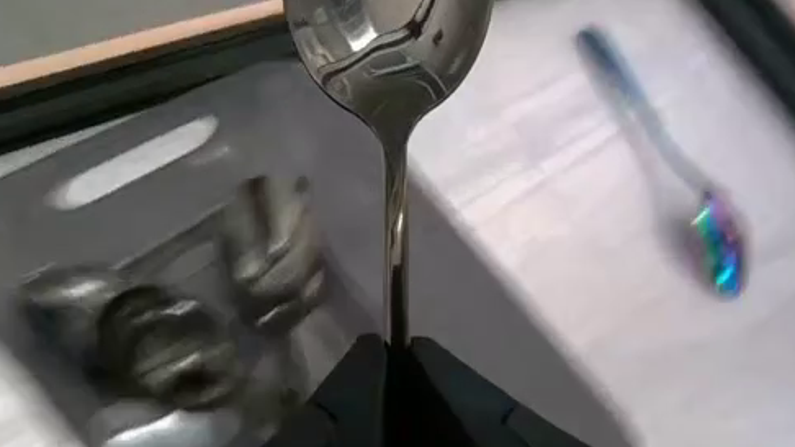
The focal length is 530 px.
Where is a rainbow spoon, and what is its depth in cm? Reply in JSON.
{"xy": [720, 252], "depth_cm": 32.0}
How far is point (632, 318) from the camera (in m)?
0.29
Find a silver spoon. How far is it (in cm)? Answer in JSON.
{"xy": [388, 25], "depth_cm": 9.5}
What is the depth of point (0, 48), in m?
0.24
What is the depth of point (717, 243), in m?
0.32
